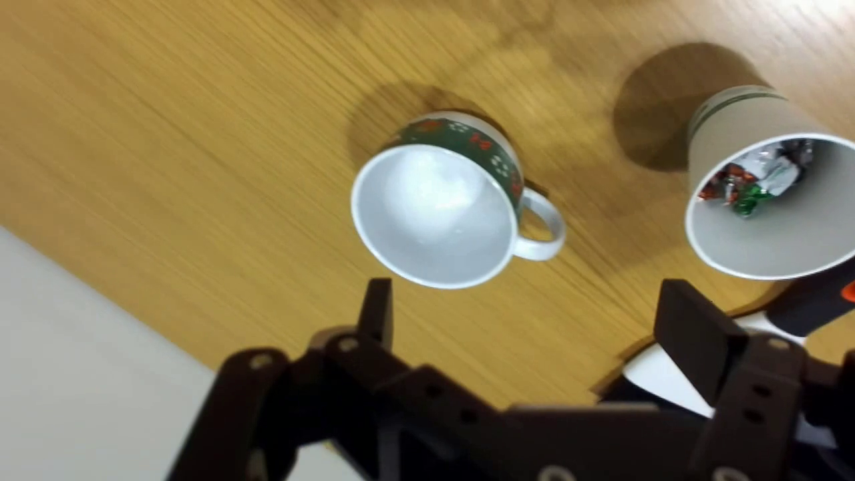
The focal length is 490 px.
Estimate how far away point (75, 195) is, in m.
0.579
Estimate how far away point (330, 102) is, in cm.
41.1
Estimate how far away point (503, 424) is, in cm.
8.1
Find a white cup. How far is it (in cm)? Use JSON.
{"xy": [441, 198], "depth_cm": 41.7}
